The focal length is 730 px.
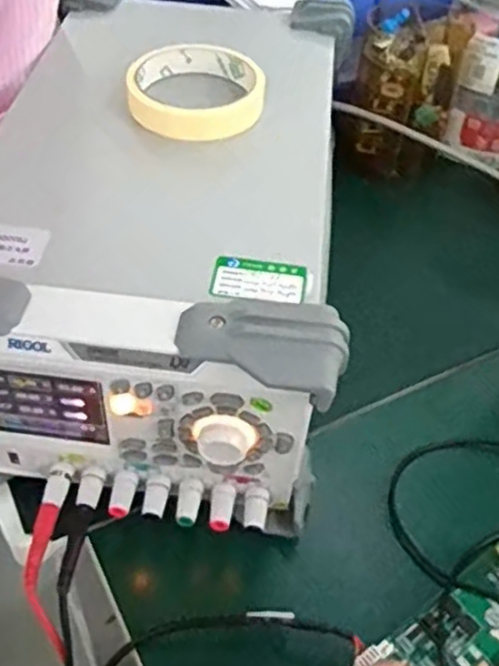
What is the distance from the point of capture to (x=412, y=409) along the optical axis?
0.513 meters

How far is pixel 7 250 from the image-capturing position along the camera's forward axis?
39.3 cm

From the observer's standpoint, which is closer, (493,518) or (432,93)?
(493,518)

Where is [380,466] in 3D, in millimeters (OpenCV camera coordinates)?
(86, 87, 480)

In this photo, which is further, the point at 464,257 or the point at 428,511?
the point at 464,257

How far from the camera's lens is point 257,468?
0.401 metres

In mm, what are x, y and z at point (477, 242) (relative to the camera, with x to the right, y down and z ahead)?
(210, -83, 678)

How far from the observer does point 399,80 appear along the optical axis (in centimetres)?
63.8

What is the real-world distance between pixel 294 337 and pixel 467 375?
0.825 feet

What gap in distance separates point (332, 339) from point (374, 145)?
412 millimetres

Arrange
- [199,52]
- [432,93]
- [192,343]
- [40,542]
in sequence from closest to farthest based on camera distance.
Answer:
[192,343] → [40,542] → [199,52] → [432,93]

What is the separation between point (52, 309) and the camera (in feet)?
1.195

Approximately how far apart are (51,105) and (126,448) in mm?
249

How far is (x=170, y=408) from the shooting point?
0.371 meters

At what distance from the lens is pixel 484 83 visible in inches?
26.31

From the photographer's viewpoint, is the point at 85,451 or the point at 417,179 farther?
the point at 417,179

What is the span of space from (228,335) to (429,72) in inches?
15.93

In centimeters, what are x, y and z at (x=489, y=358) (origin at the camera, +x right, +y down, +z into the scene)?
(18.2, 2.0, 55.9)

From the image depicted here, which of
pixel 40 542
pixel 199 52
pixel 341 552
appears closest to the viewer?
pixel 40 542

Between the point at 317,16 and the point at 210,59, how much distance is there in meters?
0.121

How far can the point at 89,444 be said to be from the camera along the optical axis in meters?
0.412

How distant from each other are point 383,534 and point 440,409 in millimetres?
109

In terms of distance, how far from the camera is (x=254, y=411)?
1.198ft
